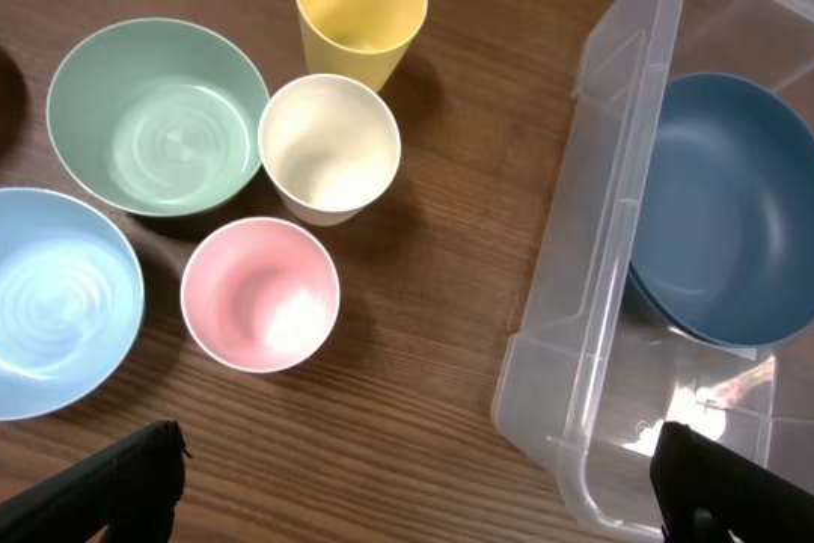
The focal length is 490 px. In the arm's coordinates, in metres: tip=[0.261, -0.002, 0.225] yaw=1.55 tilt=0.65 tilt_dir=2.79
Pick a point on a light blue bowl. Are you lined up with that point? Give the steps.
Light blue bowl: at (39, 276)
Where the gripper would land if lowered vertically: (332, 377)
Error right in the picture ≈ -0.177 m
Error up in the picture ≈ 0.059 m
Picture right, in the arm's axes = (cos(yaw), sin(yaw)) = (cos(1.55), sin(1.55)) = (0.021, 1.000)
Picture up, in the arm's axes = (-sin(yaw), cos(yaw)) = (-1.000, 0.021)
Move = error right * picture right + error up * picture up = -0.177 * (0.021, 1.000) + 0.059 * (-1.000, 0.021) = (-0.063, -0.176) m
Target = tip + move = (0.261, -0.002) + (-0.063, -0.176) = (0.198, -0.178) m
Length of the move = sqrt((-0.063)^2 + (-0.176)^2) = 0.187 m
Lined up (within 0.02 m)? 0.187 >= 0.02, so no
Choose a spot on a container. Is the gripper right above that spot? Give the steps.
Container: at (798, 401)
Where the gripper would land if lowered vertically: (332, 377)
Error right in the picture ≈ 0.380 m
Error up in the picture ≈ -0.022 m
Picture right, in the arm's axes = (cos(yaw), sin(yaw)) = (cos(1.55), sin(1.55)) = (0.021, 1.000)
Picture up, in the arm's axes = (-sin(yaw), cos(yaw)) = (-1.000, 0.021)
Move = error right * picture right + error up * picture up = 0.380 * (0.021, 1.000) + (-0.022) * (-1.000, 0.021) = (0.030, 0.380) m
Target = tip + move = (0.261, -0.002) + (0.030, 0.380) = (0.291, 0.378) m
Length of the move = sqrt(0.030^2 + 0.380^2) = 0.381 m
Lined up (within 0.02 m)? 0.381 >= 0.02, so no
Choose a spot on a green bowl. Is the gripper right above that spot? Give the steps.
Green bowl: at (157, 92)
Where the gripper would land if lowered vertically: (332, 377)
Error right in the picture ≈ -0.122 m
Error up in the picture ≈ 0.185 m
Picture right, in the arm's axes = (cos(yaw), sin(yaw)) = (cos(1.55), sin(1.55)) = (0.021, 1.000)
Picture up, in the arm's axes = (-sin(yaw), cos(yaw)) = (-1.000, 0.021)
Move = error right * picture right + error up * picture up = -0.122 * (0.021, 1.000) + 0.185 * (-1.000, 0.021) = (-0.188, -0.118) m
Target = tip + move = (0.261, -0.002) + (-0.188, -0.118) = (0.073, -0.120) m
Length of the move = sqrt((-0.188)^2 + (-0.118)^2) = 0.222 m
Lined up (within 0.02 m)? 0.222 >= 0.02, so no
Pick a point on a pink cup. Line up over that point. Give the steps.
Pink cup: at (261, 284)
Where the gripper would land if lowered vertically: (332, 377)
Error right in the picture ≈ -0.048 m
Error up in the picture ≈ 0.060 m
Picture right, in the arm's axes = (cos(yaw), sin(yaw)) = (cos(1.55), sin(1.55)) = (0.021, 1.000)
Picture up, in the arm's axes = (-sin(yaw), cos(yaw)) = (-1.000, 0.021)
Move = error right * picture right + error up * picture up = -0.048 * (0.021, 1.000) + 0.060 * (-1.000, 0.021) = (-0.061, -0.047) m
Target = tip + move = (0.261, -0.002) + (-0.061, -0.047) = (0.200, -0.049) m
Length of the move = sqrt((-0.061)^2 + (-0.047)^2) = 0.077 m
Lined up before moving (within 0.02 m)? 0.077 >= 0.02, so no
